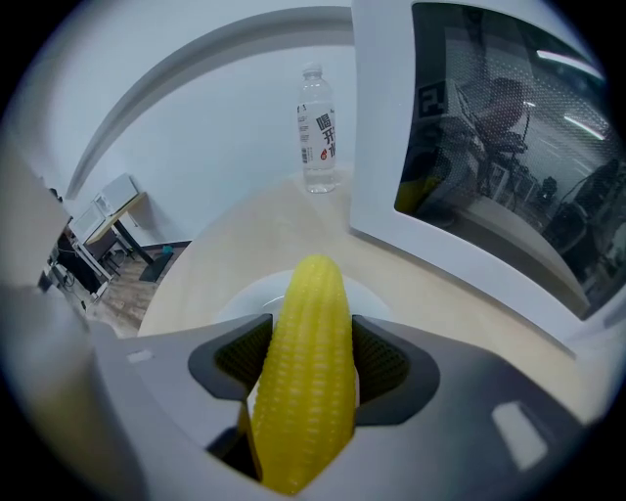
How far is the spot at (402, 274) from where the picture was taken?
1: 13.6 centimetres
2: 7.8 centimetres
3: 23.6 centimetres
1
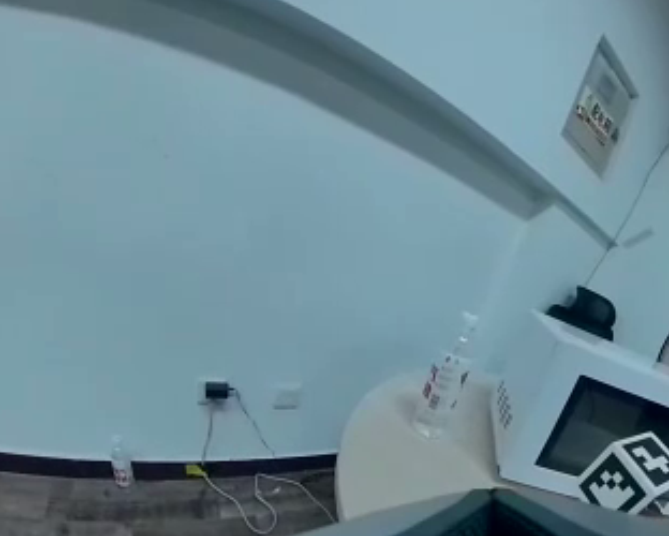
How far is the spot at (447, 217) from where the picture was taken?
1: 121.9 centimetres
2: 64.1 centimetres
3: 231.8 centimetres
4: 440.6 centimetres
1
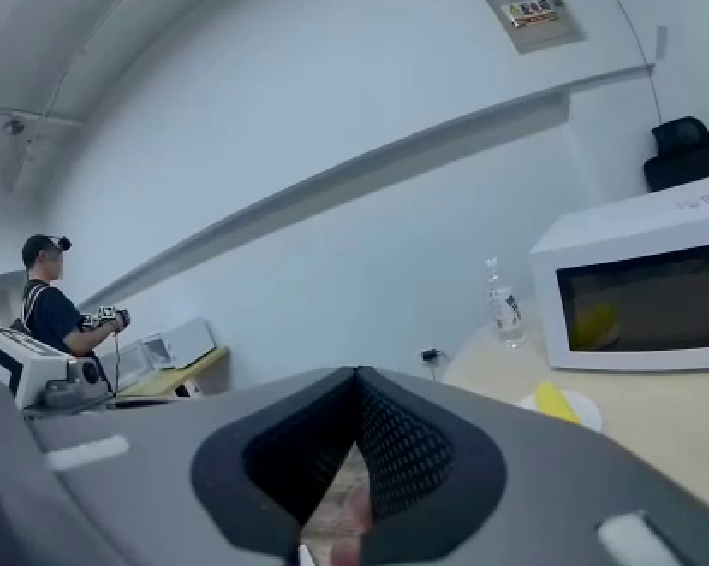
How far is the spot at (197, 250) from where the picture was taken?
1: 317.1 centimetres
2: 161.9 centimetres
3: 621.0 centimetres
2
